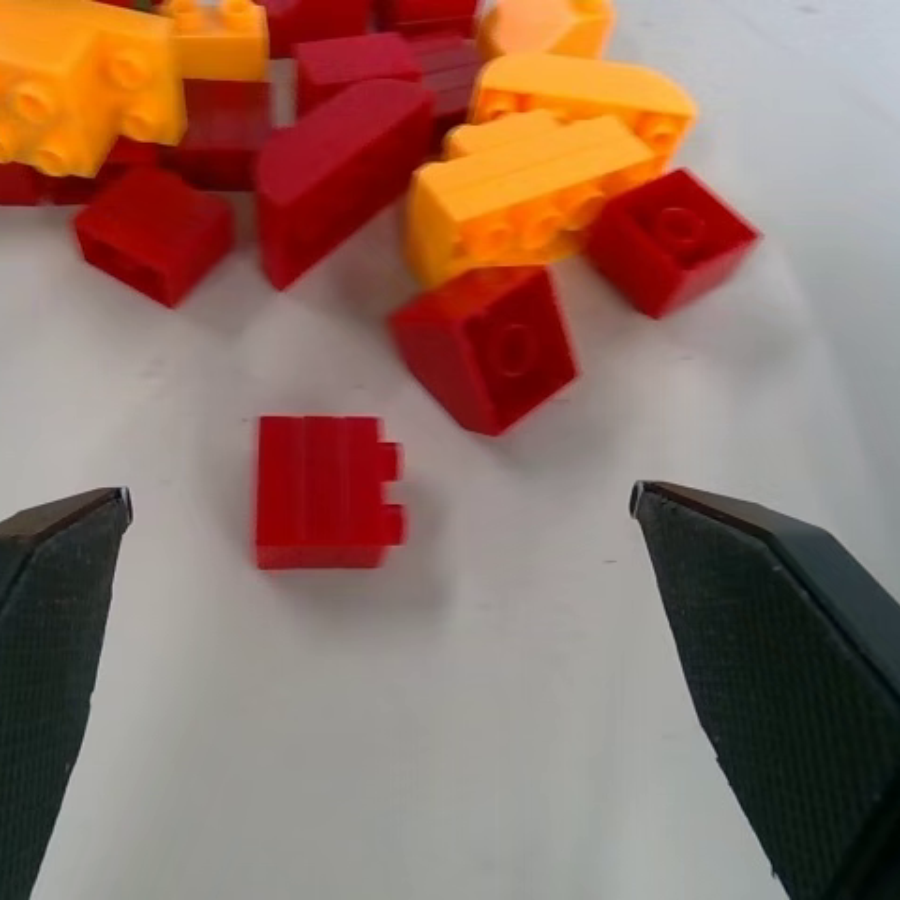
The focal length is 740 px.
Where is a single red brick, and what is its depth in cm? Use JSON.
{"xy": [323, 494], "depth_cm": 15.2}
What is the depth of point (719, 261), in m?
0.18
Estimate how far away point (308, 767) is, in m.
0.14
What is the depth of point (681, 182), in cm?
19.0
